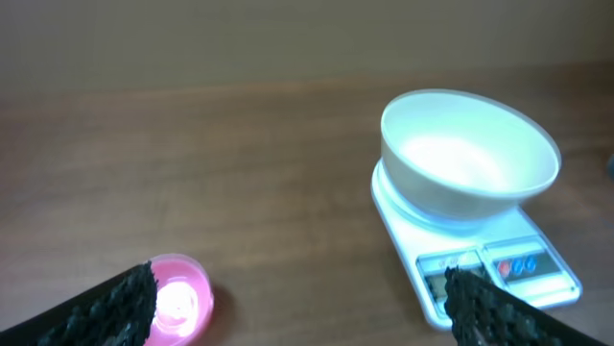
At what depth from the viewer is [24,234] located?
329 millimetres

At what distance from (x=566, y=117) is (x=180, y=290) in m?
0.649

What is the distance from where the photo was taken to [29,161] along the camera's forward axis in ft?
1.350

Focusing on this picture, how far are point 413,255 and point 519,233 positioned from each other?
0.121m

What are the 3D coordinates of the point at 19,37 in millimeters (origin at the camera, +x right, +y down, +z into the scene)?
(-436, -206, 468)

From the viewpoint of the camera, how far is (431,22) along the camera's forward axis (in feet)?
1.875

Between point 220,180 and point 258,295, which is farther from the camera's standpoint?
point 220,180

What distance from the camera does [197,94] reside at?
54.9cm

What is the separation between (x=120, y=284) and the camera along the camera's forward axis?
0.259 feet

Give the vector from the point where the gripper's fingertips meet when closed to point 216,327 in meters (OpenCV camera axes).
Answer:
(-0.077, 0.098, 0.171)

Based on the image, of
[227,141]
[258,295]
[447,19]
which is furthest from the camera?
[447,19]

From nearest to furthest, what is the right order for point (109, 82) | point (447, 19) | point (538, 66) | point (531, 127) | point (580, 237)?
point (531, 127) < point (580, 237) < point (109, 82) < point (447, 19) < point (538, 66)

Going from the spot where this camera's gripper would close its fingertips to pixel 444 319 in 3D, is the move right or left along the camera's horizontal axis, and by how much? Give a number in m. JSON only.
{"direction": "right", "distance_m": 0.117}

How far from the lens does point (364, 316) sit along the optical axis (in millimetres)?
277

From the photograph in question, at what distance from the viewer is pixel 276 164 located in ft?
1.381

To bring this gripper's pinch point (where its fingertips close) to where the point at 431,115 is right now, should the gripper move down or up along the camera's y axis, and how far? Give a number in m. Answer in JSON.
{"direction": "up", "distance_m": 0.104}

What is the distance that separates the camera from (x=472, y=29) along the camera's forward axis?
0.595 m

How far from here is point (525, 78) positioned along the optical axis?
0.641m

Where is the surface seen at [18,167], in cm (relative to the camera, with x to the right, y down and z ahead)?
(-37.7, -0.8, 40.2)

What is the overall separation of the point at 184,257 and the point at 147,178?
0.452 feet

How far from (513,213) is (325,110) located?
309 millimetres

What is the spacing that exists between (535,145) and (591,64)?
605mm

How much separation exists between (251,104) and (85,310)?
0.489 m

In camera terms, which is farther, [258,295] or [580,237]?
[580,237]

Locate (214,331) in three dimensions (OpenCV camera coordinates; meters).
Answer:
(-0.079, 0.134, 0.264)

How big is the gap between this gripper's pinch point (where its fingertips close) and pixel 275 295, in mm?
210

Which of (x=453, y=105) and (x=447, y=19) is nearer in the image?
(x=453, y=105)
